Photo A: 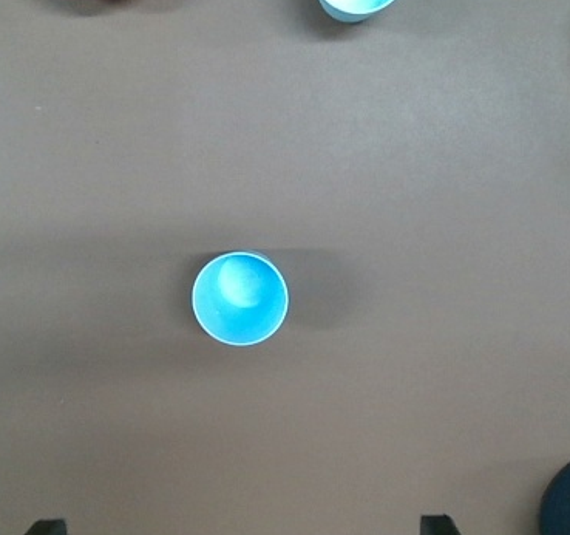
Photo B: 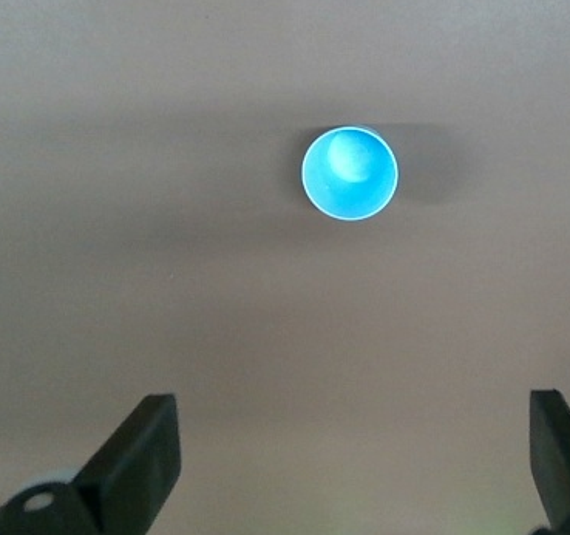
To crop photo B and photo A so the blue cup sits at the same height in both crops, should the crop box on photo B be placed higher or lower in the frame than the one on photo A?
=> higher
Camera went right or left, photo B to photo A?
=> right
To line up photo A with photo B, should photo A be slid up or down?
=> up
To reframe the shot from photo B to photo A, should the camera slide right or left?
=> right
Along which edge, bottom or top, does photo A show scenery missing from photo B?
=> top
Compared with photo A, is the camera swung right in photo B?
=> no
